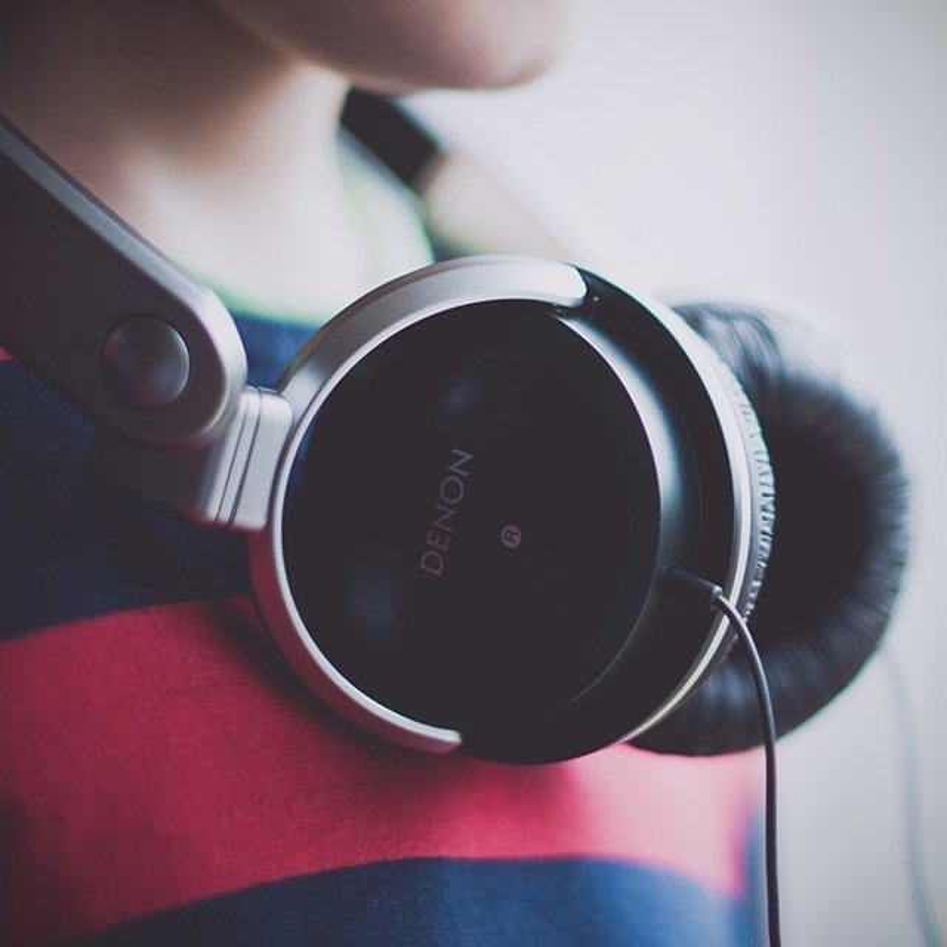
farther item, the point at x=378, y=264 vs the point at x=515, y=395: the point at x=378, y=264
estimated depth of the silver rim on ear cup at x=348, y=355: 23 centimeters
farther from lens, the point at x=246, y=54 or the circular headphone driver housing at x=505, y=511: the point at x=246, y=54
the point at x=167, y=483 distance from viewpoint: 22 centimeters
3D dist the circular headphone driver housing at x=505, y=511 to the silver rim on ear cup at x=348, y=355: 4 centimeters
